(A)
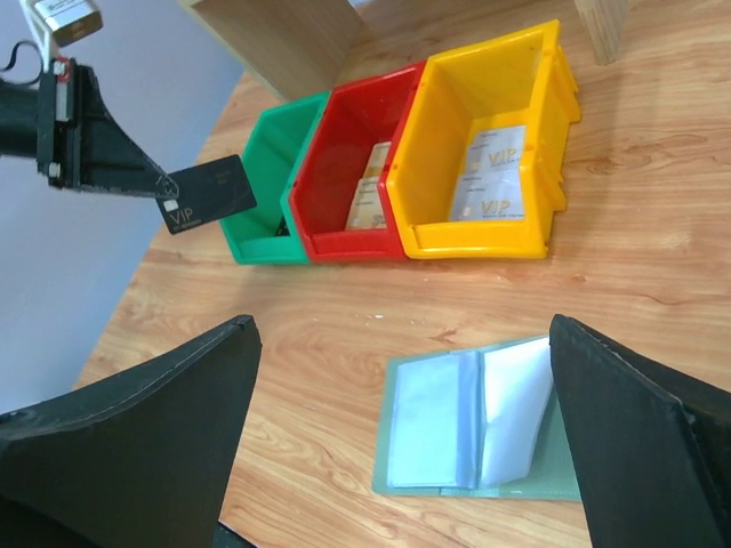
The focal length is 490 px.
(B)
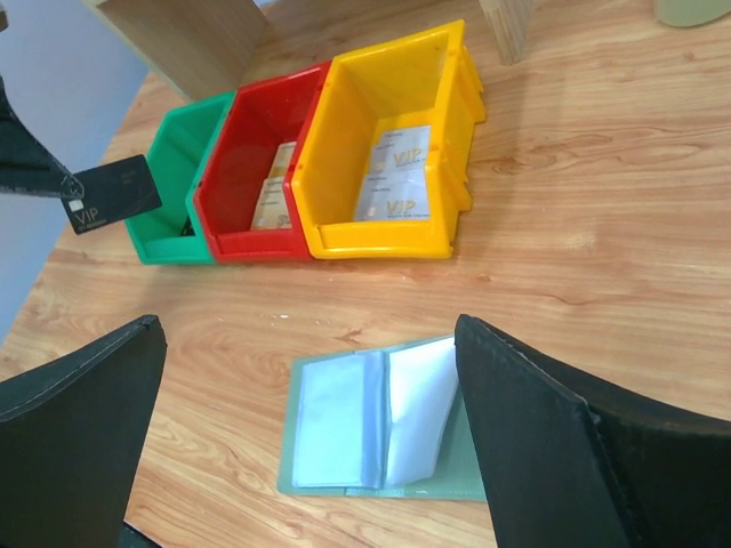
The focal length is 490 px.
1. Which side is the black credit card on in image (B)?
Left.
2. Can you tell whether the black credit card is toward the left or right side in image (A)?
Left.
